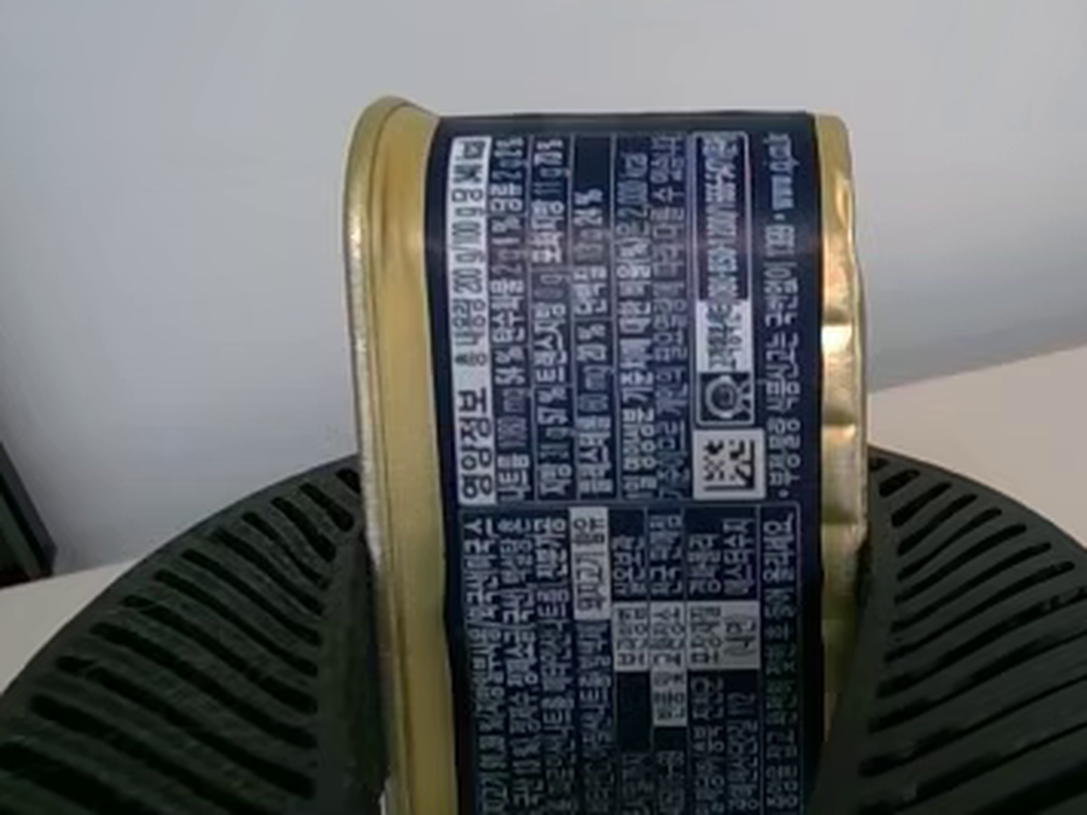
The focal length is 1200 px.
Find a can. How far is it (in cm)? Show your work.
Pixel: (609, 312)
Edges: (368, 536), (865, 503)
Span in pixels = √((865 - 368)² + (536 - 503)²) = 498 px
Real span ≈ 4.7 cm
Distance = focal length × real span / span in pixels = 1200 × 4.7 / 498 = 11.3 cm
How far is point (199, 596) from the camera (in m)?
0.106
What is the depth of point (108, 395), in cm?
48.9
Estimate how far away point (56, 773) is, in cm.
8.5
